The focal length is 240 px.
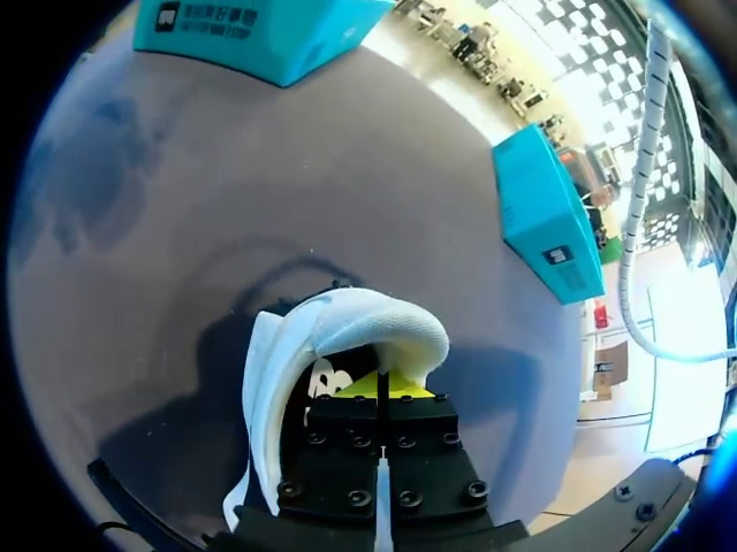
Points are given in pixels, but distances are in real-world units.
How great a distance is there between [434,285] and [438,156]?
0.215m

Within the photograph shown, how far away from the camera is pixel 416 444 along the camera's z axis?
64mm

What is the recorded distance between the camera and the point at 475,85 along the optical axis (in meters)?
3.958

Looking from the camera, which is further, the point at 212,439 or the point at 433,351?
the point at 212,439

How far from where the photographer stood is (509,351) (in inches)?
12.69

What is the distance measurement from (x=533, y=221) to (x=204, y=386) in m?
0.462

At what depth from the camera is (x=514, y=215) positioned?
0.380 m

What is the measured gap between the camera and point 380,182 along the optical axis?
250mm

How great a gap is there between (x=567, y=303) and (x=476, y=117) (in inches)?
147.75

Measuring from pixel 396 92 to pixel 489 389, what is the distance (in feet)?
1.630

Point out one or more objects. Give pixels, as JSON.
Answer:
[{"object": "insole", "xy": [325, 377]}]

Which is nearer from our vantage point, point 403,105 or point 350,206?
point 350,206

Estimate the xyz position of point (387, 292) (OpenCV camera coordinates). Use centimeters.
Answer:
(0.3, 0.9, 22.1)

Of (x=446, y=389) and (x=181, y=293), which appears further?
(x=446, y=389)

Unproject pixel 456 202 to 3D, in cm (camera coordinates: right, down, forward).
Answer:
(10.4, -11.5, 32.5)

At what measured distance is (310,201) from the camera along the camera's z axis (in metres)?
0.197

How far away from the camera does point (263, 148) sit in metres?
0.179

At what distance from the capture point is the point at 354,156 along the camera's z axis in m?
0.238
